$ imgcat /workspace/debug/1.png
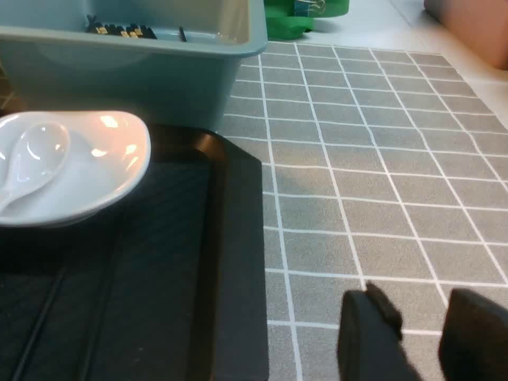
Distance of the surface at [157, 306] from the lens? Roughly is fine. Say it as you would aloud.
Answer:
Twenty-eight centimetres
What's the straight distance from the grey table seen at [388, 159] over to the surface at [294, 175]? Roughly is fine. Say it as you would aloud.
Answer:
Ten centimetres
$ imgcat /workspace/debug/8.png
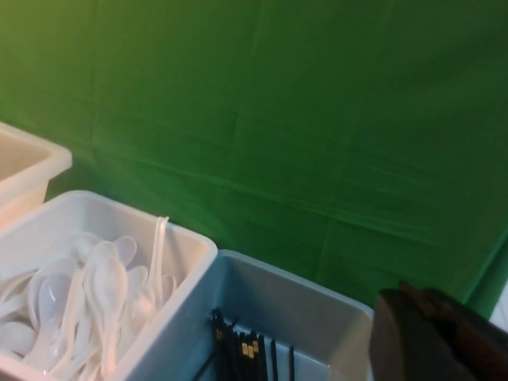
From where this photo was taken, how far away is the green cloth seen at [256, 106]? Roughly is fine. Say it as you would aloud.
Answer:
Fifty-five centimetres
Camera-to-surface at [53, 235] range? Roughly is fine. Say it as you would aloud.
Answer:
Sixty-one centimetres
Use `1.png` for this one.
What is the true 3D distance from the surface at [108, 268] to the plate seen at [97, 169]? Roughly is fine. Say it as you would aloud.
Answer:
Eight centimetres
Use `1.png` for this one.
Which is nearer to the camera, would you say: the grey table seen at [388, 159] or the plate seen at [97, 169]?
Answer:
The plate
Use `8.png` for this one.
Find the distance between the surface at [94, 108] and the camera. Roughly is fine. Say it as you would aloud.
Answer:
Sixty-three centimetres
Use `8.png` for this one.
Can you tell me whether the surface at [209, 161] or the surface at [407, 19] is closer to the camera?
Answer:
The surface at [407, 19]
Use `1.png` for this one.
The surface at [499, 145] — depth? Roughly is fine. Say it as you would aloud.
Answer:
Forty-nine centimetres
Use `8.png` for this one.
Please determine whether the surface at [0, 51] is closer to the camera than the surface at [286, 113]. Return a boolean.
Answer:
False
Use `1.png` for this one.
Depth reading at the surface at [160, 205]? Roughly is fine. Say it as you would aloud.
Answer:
Thirty-five centimetres
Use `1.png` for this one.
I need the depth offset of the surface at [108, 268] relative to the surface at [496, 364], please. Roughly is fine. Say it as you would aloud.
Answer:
Twenty centimetres
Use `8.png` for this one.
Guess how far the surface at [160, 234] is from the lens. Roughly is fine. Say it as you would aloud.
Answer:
Sixty-four centimetres
